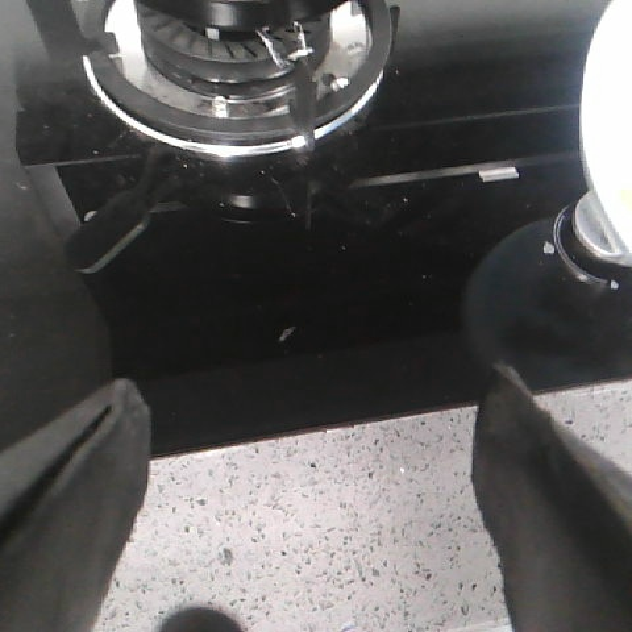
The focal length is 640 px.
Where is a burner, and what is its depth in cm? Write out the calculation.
Location: (216, 92)
Edge pixels: (88, 79), (379, 79)
Size in the image = 379 - 88 = 291 px
Actual size ≈ 16.2 cm
Distance from the camera = focal length × actual size / size in the image = 640 × 16.2 / 291 = 35.6 cm
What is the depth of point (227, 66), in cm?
33.6
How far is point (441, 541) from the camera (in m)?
0.26
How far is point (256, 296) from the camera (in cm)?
30.6
